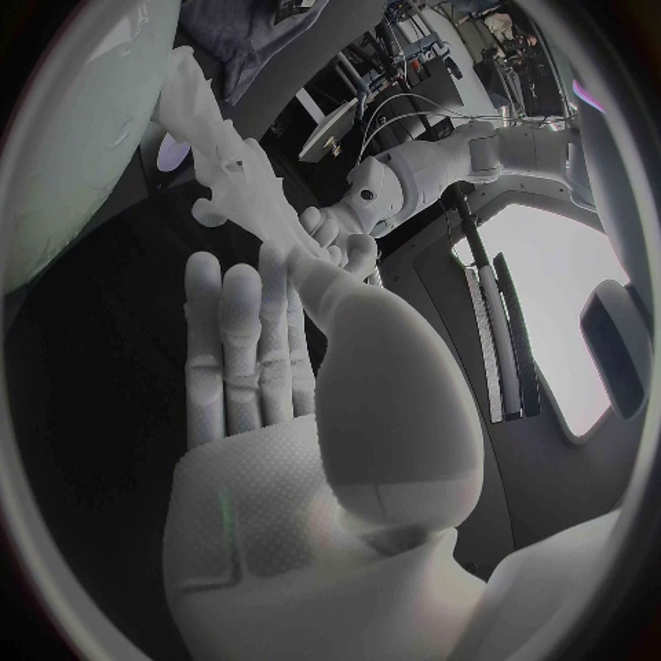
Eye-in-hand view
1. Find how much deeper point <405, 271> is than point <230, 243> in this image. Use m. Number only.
1.398
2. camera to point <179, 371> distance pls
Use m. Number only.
0.429
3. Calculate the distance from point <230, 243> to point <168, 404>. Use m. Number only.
0.624
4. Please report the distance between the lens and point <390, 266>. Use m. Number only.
2.432
